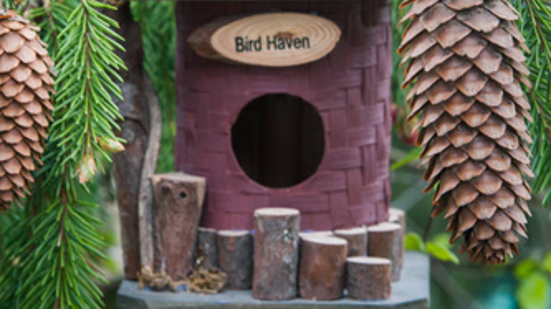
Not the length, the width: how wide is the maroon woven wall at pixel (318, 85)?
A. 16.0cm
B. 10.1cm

B. 10.1cm

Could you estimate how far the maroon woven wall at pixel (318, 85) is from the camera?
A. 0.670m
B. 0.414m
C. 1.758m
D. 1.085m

A. 0.670m

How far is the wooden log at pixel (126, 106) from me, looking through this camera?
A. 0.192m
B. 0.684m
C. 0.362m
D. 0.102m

B. 0.684m

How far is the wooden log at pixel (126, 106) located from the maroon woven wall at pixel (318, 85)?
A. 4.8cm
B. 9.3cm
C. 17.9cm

B. 9.3cm

